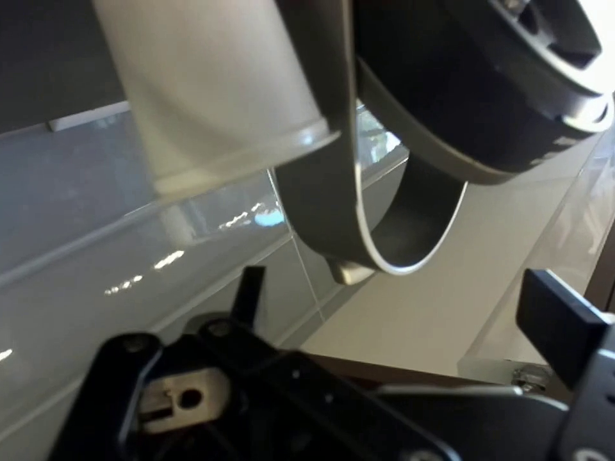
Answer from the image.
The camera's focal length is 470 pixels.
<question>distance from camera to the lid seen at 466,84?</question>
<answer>The lid seen at 466,84 sits 12.5 centimeters from the camera.</answer>
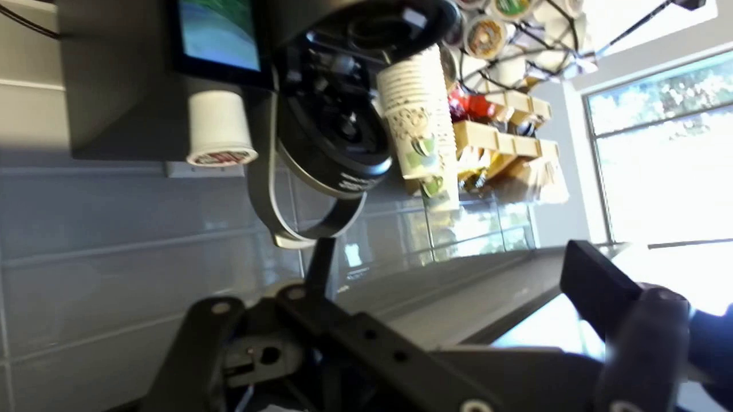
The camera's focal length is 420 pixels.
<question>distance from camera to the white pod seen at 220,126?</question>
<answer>The white pod seen at 220,126 sits 29.2 centimeters from the camera.</answer>
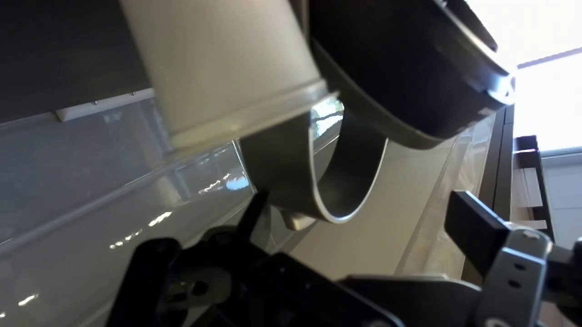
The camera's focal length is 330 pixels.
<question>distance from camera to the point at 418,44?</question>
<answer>The point at 418,44 sits 10.2 centimeters from the camera.</answer>
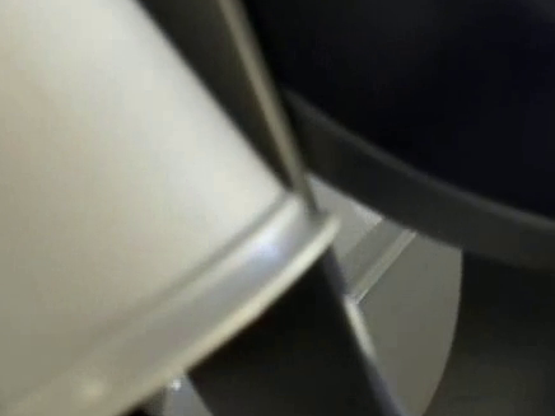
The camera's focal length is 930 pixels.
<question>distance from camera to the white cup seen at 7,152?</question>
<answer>The white cup seen at 7,152 sits 7.8 centimeters from the camera.</answer>
